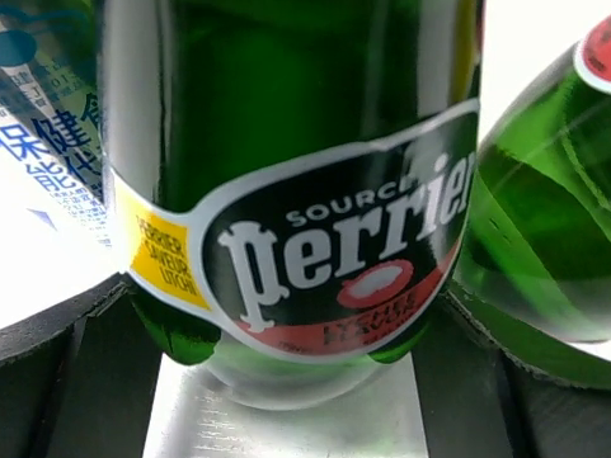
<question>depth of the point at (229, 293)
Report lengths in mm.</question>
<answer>about 82 mm</answer>
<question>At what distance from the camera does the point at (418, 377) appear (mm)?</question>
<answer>about 133 mm</answer>
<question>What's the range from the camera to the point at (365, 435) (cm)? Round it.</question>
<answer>about 16 cm</answer>
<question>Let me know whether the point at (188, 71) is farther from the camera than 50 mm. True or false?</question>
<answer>true</answer>
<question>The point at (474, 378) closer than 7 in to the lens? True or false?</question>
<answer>true</answer>
